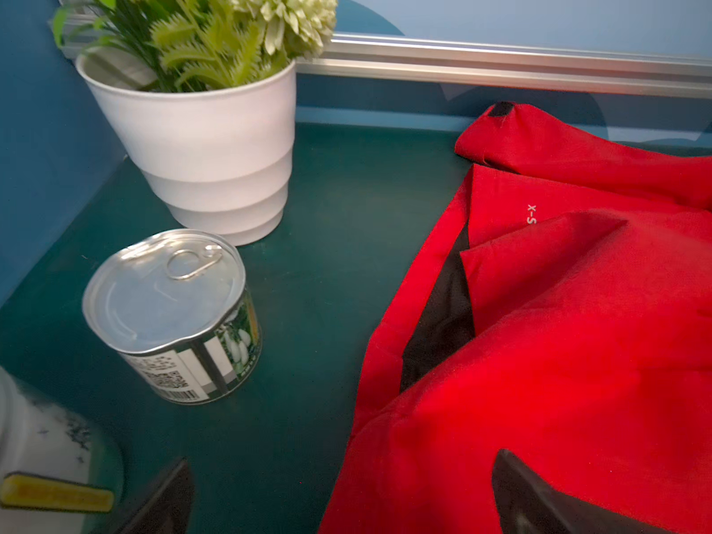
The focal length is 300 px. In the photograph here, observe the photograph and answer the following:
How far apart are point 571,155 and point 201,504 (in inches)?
16.86

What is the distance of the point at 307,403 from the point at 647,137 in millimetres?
551

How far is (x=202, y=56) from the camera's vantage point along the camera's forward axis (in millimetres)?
163

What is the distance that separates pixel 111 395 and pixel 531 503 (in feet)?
0.674

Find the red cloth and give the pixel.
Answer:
(587,346)

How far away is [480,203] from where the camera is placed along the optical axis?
30.1cm

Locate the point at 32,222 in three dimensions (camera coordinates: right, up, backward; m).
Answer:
(-0.263, 0.034, -0.229)

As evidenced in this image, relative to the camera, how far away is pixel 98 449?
12.5cm

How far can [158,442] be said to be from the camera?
14.7cm

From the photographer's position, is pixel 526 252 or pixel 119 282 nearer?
pixel 119 282

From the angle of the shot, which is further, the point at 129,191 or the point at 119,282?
the point at 129,191

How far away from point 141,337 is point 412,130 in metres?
0.380

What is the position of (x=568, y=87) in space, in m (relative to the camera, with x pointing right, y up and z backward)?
(0.228, 0.179, -0.354)

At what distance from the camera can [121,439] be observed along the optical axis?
14.6cm

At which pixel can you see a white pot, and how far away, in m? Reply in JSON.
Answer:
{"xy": [213, 152], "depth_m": 0.174}

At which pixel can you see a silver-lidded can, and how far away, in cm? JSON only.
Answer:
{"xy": [171, 296], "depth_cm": 13.9}

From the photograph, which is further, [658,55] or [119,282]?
[658,55]

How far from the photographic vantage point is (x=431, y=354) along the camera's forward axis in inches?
7.82

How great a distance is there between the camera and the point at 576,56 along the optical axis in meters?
0.345

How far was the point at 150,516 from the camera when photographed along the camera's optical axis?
0.059 m
